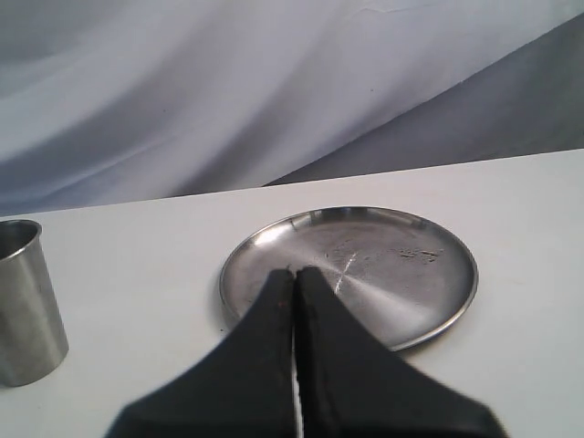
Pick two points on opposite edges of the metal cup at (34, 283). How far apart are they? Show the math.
True size ≈ 13.1 cm
Edges: (34, 222), (34, 381)
Size in the image = 381 − 222 = 159 px
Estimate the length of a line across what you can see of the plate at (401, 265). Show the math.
True size ≈ 23.9 cm
Edges: (228, 258), (475, 290)
Size in the image = √((475 − 228)² + (290 − 258)²) = 249 px
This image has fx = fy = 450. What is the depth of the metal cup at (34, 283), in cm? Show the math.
Distance = focal length × true size / size in the image = 450 × 13.1 / 159 = 37.1 cm
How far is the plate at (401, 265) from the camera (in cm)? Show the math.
Distance = focal length × true size / size in the image = 450 × 23.9 / 249 = 43.2 cm
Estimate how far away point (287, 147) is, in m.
0.917
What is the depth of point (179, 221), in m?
0.614
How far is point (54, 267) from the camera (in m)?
0.538
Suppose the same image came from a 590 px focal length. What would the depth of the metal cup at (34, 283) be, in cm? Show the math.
Distance = focal length × true size / size in the image = 590 × 13.1 / 159 = 48.6 cm
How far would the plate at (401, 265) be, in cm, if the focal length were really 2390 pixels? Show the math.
Distance = focal length × true size / size in the image = 2390 × 23.9 / 249 = 229.4 cm
